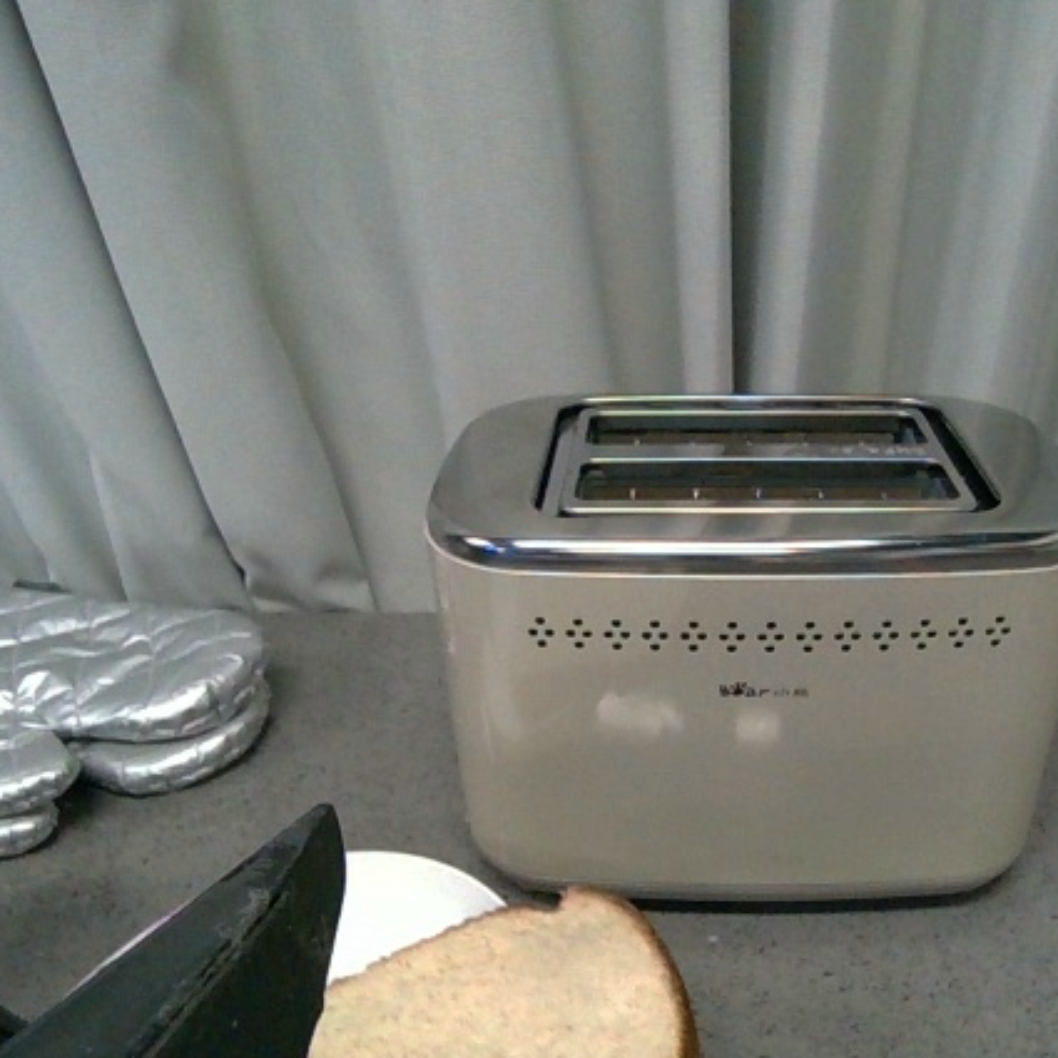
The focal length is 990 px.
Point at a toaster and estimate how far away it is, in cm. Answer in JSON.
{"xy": [763, 673], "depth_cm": 35.8}
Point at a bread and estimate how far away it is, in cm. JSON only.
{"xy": [499, 1046], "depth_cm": 28.7}
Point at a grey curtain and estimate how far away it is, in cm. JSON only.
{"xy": [603, 225], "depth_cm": 53.0}
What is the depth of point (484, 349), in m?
0.545
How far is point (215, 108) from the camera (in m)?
0.493
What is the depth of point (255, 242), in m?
0.534
